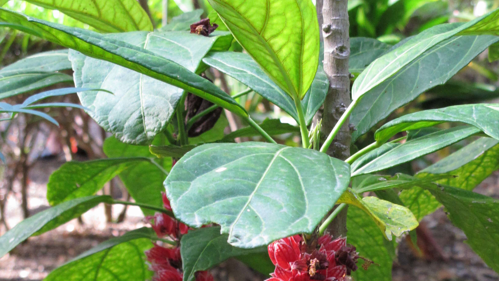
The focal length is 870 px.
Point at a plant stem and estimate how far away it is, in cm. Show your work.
Location: (337, 127)
Opposite edges: (322, 151), (355, 101)
Size in pixels = sqrt((355 - 322)^2 + (151 - 101)^2) = 60 px
Actual size: about 5.9 cm
Depth = focal length * actual size / size in pixels = 870 * 5.9 / 60 = 85.5 cm
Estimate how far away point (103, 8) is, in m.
0.970
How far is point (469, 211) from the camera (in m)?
0.923
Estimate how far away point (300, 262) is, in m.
0.786
